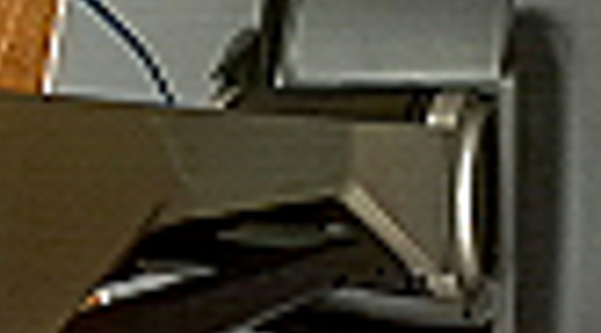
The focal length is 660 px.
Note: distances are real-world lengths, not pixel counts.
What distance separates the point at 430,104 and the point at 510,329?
0.429 ft

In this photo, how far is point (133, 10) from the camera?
0.558m

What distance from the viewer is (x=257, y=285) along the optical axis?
22.9cm

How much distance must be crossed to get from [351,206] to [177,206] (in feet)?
0.391

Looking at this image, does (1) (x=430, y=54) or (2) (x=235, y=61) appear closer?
(1) (x=430, y=54)

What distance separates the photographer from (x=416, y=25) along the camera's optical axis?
0.462m

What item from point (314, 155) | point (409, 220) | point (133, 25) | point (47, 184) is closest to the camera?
point (47, 184)

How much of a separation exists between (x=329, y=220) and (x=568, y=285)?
165 mm

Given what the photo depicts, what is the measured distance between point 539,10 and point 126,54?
0.338 metres

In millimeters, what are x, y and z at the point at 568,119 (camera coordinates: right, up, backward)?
(158, 28, -377)

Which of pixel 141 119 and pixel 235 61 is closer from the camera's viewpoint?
pixel 141 119

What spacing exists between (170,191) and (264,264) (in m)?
0.089

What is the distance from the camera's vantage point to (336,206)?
0.293 m

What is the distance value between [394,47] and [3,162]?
37.5cm

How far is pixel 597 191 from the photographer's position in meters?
0.370

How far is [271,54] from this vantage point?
50.2 cm

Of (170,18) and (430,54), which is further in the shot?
(170,18)

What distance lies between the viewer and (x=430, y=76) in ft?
1.466

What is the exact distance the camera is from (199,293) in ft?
0.677

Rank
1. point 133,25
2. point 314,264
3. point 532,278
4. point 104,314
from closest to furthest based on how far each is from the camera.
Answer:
point 104,314 → point 314,264 → point 532,278 → point 133,25

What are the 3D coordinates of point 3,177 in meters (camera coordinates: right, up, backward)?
(-0.055, -0.002, -0.125)

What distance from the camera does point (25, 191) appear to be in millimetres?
129

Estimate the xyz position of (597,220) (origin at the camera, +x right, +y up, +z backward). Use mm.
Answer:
(170, -31, -369)
